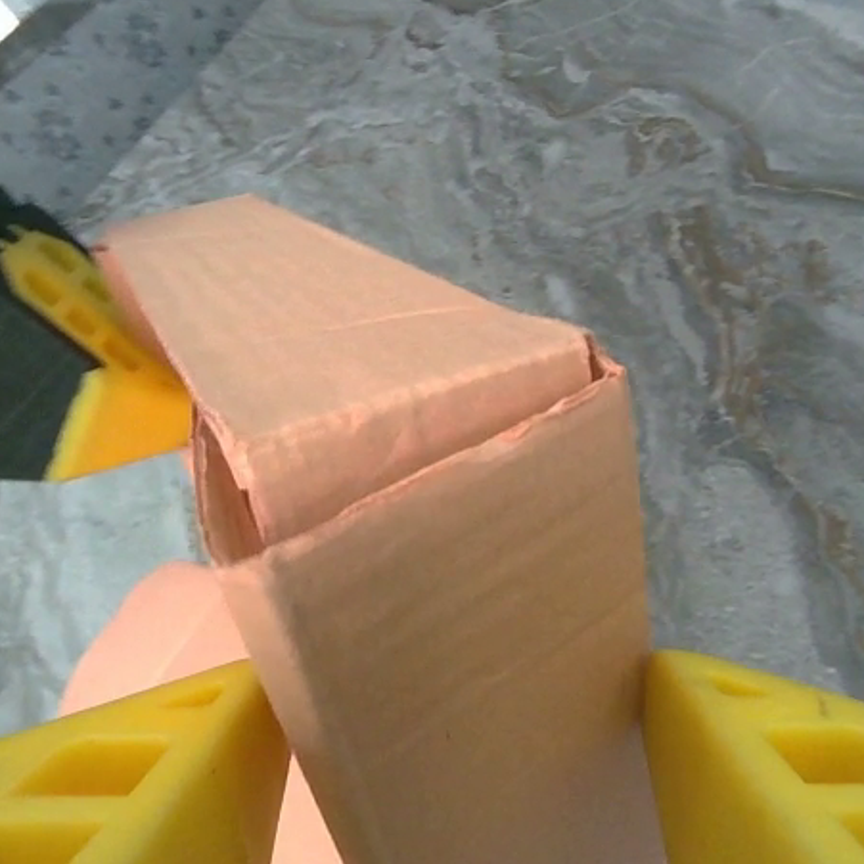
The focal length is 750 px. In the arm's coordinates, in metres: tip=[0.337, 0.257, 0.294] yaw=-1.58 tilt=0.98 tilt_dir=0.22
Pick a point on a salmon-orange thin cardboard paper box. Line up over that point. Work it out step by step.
Salmon-orange thin cardboard paper box: at (414, 447)
Spot straight below the gripper: (467, 692)
Offset right in the picture ≈ 0.008 m (measured in the arm's xy plane; from this camera angle, the point appears left of the landing spot)
Offset up in the picture ≈ 0.017 m
Picture right, in the arm's axes = (cos(yaw), sin(yaw)) = (cos(-1.58), sin(-1.58)) = (-0.009, -1.000)
Picture up, in the arm's axes = (-sin(yaw), cos(yaw)) = (1.000, -0.009)
Move = offset right × picture right + offset up × picture up = 0.008 × (-0.009, -1.000) + 0.017 × (1.000, -0.009) = (0.017, -0.008) m
New position = tip + move = (0.337, 0.257) + (0.017, -0.008) = (0.354, 0.249) m
Distance to move = √(0.017² + (-0.008)²) = 0.019 m
Lined up before the move (within 0.02 m)? 0.019 < 0.02, so yes
